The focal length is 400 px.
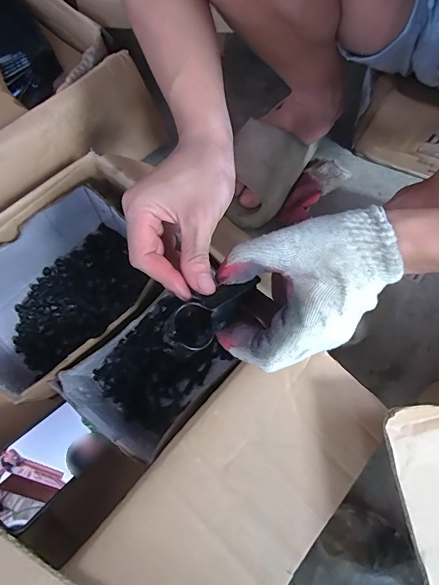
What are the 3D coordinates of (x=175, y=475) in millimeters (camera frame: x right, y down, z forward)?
(-36, 150, 350)

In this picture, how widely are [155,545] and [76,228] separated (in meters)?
0.356

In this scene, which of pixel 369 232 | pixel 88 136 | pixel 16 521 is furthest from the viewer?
pixel 88 136

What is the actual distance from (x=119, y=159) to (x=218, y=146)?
7.27 inches

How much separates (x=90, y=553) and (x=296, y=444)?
0.600ft

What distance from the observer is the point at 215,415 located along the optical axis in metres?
0.361

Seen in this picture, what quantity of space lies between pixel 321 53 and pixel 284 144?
0.121m

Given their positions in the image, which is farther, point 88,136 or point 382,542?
point 88,136

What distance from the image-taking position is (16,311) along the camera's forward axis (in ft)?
1.681

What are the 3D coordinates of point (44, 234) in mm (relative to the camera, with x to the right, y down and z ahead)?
(-209, -71, 472)

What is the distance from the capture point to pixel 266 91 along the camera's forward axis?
26.42 inches

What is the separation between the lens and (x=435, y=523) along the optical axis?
301mm

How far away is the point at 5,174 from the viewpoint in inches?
18.47

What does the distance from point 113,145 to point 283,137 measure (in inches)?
9.18

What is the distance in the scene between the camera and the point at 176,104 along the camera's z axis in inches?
12.10

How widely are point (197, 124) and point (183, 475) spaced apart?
289 millimetres

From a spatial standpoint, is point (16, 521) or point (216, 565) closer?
point (216, 565)

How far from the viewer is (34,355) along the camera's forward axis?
0.488 m

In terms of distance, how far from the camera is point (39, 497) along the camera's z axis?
0.390m

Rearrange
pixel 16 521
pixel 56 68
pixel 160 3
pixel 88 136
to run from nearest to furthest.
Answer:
1. pixel 160 3
2. pixel 16 521
3. pixel 88 136
4. pixel 56 68

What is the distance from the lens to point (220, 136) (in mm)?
302

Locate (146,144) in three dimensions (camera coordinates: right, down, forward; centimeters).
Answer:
(-10.5, -21.7, 55.7)

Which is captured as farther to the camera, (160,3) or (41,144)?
(41,144)
